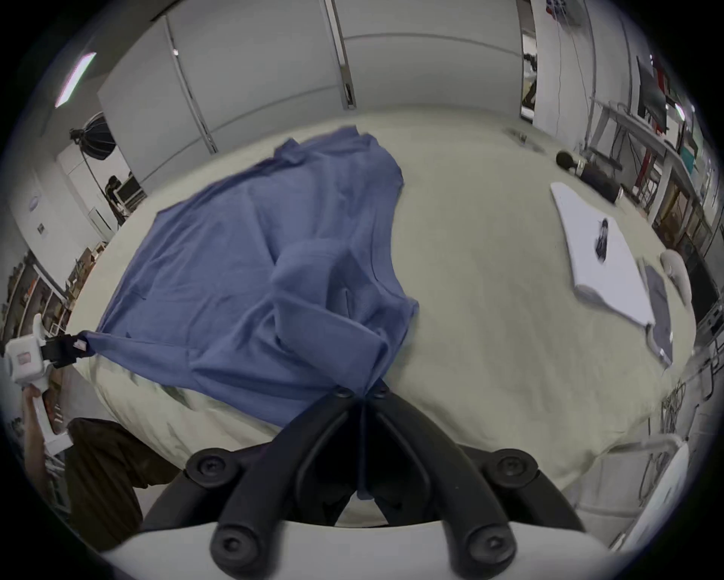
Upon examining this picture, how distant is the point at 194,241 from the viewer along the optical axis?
251 millimetres

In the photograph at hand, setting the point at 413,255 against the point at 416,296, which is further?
the point at 413,255

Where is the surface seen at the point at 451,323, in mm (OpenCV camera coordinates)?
(71, 26, 160)

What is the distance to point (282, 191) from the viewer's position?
27.4 cm

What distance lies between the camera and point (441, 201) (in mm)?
242

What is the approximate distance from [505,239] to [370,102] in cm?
116.6

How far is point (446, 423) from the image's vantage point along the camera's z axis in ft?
0.41

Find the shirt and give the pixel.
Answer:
(255, 244)

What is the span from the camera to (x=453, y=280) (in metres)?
0.18

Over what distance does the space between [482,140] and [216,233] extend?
616mm

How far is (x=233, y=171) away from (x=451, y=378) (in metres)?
0.67

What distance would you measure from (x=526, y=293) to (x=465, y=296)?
0.06 m

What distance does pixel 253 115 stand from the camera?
34.40 inches

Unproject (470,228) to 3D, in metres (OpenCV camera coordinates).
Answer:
(0.119, -0.068, 0.210)

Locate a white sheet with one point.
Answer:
[604,267]

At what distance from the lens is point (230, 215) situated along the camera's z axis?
26.4cm

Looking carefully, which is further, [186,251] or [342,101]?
[342,101]

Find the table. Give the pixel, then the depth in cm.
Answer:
(490, 315), 15.7 cm

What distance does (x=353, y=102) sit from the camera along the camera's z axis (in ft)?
2.72

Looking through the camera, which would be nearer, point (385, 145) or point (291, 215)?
point (291, 215)
